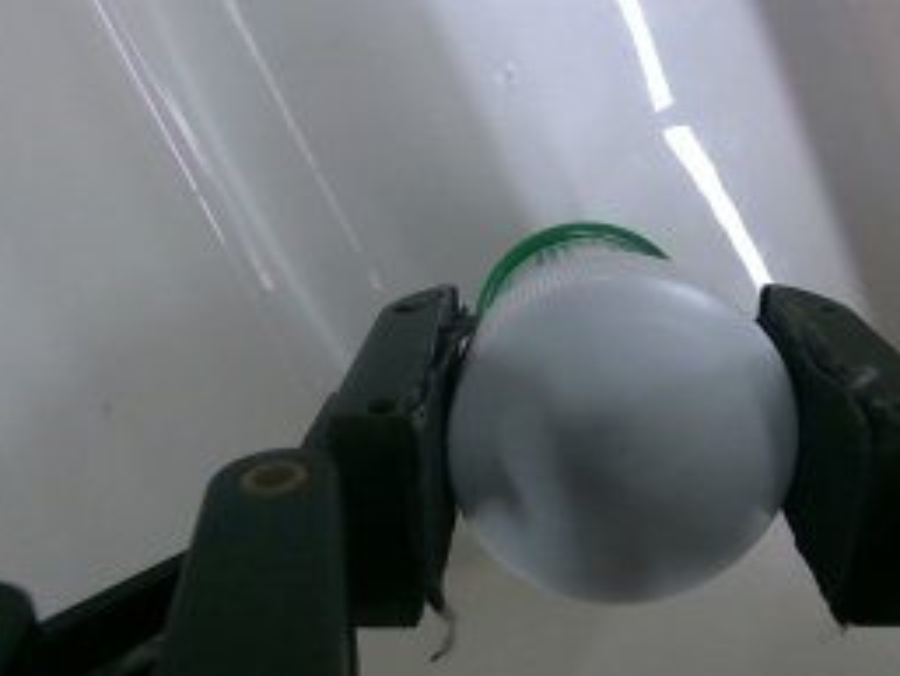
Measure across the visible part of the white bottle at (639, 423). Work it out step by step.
Actual size ≈ 3.9 cm
Opposite edges: (462, 377), (794, 463)
Size in pixels = sqrt((794 - 462)^2 + (463 - 377)^2) = 343 px
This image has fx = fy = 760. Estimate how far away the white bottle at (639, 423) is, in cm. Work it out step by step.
Distance = focal length * actual size / size in pixels = 760 * 3.9 / 343 = 8.6 cm
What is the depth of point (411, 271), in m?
0.174
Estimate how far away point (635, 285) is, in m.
0.085
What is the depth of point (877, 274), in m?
0.177
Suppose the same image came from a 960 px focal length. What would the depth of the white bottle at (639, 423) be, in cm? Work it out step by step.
Distance = focal length * actual size / size in pixels = 960 * 3.9 / 343 = 10.9 cm
